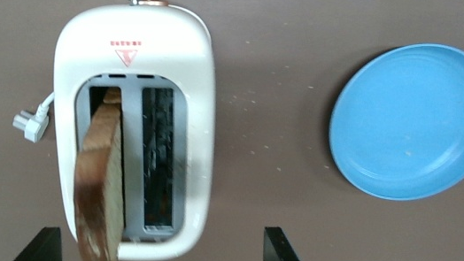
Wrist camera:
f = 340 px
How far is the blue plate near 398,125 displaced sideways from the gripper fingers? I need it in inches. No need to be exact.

Right by 11 in

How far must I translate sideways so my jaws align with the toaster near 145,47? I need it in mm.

Left by 19 mm

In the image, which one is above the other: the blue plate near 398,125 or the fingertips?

The blue plate near 398,125

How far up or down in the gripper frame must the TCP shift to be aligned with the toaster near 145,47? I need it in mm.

Up by 96 mm

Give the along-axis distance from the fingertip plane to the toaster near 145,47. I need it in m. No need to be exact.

About 0.10 m

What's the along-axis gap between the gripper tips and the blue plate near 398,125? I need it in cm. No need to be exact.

About 27 cm

